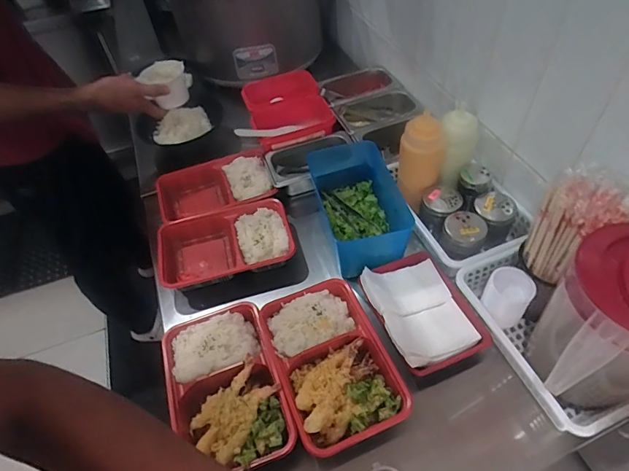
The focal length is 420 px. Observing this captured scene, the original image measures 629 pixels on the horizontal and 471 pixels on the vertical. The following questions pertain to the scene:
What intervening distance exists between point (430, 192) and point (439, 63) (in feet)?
0.923

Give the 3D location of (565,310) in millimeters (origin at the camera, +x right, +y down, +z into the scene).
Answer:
(286, 85, 478)

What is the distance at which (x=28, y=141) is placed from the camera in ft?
2.544

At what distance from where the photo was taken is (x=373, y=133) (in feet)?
2.709

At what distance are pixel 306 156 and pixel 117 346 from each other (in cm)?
106.7

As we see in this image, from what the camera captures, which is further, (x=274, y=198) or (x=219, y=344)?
(x=274, y=198)

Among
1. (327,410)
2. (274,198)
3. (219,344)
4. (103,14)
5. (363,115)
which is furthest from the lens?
(103,14)

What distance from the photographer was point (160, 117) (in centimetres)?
86.2

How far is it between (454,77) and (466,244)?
12.22 inches

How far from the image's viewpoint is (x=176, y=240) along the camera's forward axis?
72.8cm

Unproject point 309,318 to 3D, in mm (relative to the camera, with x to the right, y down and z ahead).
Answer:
(-7, 117, 591)

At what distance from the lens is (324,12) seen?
1177 millimetres

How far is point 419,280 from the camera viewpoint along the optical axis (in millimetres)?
645

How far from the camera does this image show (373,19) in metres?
1.001

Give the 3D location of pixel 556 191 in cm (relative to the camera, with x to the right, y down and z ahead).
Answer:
(27.7, -5.0, 47.9)

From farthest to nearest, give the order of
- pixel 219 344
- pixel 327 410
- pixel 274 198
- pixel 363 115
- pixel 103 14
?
pixel 103 14 > pixel 363 115 > pixel 274 198 > pixel 219 344 > pixel 327 410

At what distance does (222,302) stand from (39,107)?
1.449ft

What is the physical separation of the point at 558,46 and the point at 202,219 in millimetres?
588

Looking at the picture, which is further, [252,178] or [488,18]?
[252,178]

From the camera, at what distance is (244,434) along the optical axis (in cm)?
50.2

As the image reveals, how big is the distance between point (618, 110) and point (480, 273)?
0.870ft

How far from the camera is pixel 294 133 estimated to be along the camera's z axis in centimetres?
81.5
